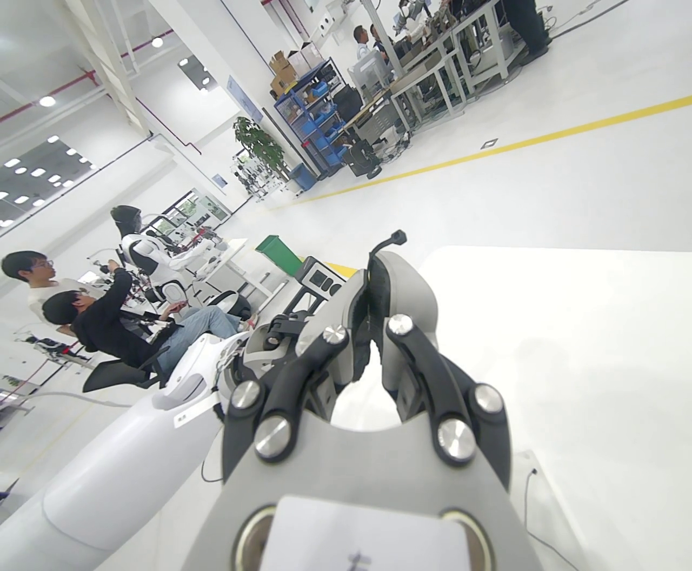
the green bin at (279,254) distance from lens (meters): 2.5
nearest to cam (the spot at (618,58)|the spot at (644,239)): spot at (644,239)
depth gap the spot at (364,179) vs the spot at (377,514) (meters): 3.6
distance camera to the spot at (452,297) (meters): 0.5
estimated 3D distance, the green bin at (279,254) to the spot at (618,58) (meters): 3.4
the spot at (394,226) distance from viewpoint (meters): 2.2
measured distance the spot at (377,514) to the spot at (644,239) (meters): 1.5
